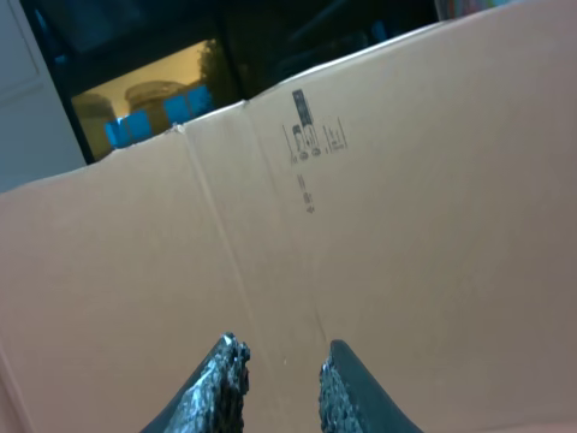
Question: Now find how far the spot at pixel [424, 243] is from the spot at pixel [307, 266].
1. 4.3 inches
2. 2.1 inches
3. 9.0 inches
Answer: 3

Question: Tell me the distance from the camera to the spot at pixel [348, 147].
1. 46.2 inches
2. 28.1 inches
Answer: 2

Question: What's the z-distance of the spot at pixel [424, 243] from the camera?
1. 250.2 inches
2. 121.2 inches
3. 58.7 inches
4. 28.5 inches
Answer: 4

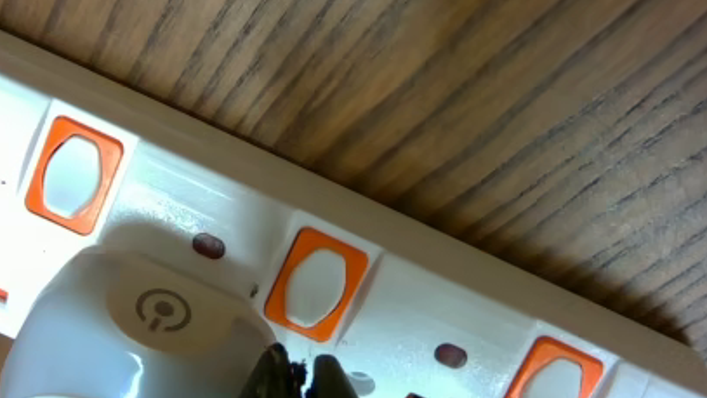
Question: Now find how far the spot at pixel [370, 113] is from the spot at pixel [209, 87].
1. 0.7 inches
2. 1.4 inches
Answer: 2

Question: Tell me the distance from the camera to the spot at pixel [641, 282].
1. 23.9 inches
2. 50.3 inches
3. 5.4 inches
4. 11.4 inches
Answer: 3

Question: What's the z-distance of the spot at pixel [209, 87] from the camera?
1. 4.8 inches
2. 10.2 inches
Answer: 1

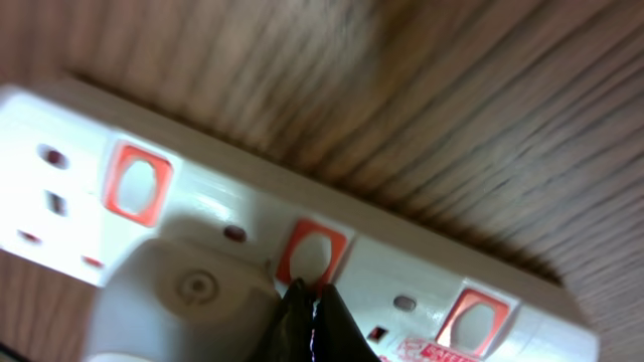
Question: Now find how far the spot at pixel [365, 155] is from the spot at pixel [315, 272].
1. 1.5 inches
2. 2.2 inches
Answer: 1

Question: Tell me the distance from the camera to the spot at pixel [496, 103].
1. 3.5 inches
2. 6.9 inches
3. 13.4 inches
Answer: 1

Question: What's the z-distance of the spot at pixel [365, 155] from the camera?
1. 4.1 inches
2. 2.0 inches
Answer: 1

